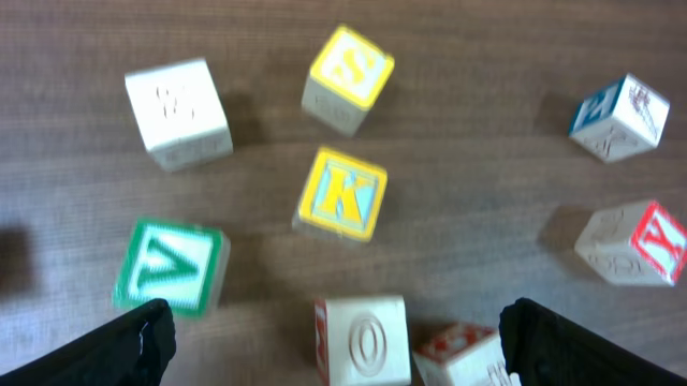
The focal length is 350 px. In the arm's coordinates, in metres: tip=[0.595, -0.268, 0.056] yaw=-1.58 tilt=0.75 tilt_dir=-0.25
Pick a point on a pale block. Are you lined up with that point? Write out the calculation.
Pale block: at (630, 242)
Spot straight below the gripper: (319, 309)
Gap right in the picture ≈ 0.148 m
Gap up in the picture ≈ 0.029 m
Picture right, in the arm's axes = (cos(yaw), sin(yaw)) = (cos(-1.58), sin(-1.58)) = (-0.009, -1.000)
Picture up, in the arm's axes = (-sin(yaw), cos(yaw)) = (1.000, -0.009)
Move = gap right × picture right + gap up × picture up = 0.148 × (-0.009, -1.000) + 0.029 × (1.000, -0.009) = (0.028, -0.148) m
New position = tip + move = (0.595, -0.268) + (0.028, -0.148) = (0.623, -0.416) m
Distance to move = √(0.028² + (-0.148)²) = 0.151 m
Lined up (within 0.02 m)? 0.151 ≥ 0.02, so no
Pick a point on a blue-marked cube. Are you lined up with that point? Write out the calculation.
Blue-marked cube: at (618, 122)
Spot straight below the gripper: (319, 309)
Gap right in the picture ≈ 0.156 m
Gap up in the picture ≈ 0.093 m
Picture right, in the arm's axes = (cos(yaw), sin(yaw)) = (cos(-1.58), sin(-1.58)) = (-0.009, -1.000)
Picture up, in the arm's axes = (-sin(yaw), cos(yaw)) = (1.000, -0.009)
Move = gap right × picture right + gap up × picture up = 0.156 × (-0.009, -1.000) + 0.093 × (1.000, -0.009) = (0.092, -0.157) m
New position = tip + move = (0.595, -0.268) + (0.092, -0.157) = (0.687, -0.425) m
Distance to move = √(0.092² + (-0.157)²) = 0.182 m
Lined up (within 0.02 m)? 0.182 ≥ 0.02, so no
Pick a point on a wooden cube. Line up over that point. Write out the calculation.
Wooden cube: at (351, 69)
Spot straight below the gripper: (319, 309)
Gap right in the picture ≈ 0.010 m
Gap up in the picture ≈ 0.101 m
Picture right, in the arm's axes = (cos(yaw), sin(yaw)) = (cos(-1.58), sin(-1.58)) = (-0.009, -1.000)
Picture up, in the arm's axes = (-sin(yaw), cos(yaw)) = (1.000, -0.009)
Move = gap right × picture right + gap up × picture up = 0.010 × (-0.009, -1.000) + 0.101 × (1.000, -0.009) = (0.101, -0.011) m
New position = tip + move = (0.595, -0.268) + (0.101, -0.011) = (0.696, -0.279) m
Distance to move = √(0.101² + (-0.011)²) = 0.102 m
Lined up before moving (within 0.02 m)? 0.102 ≥ 0.02, so no
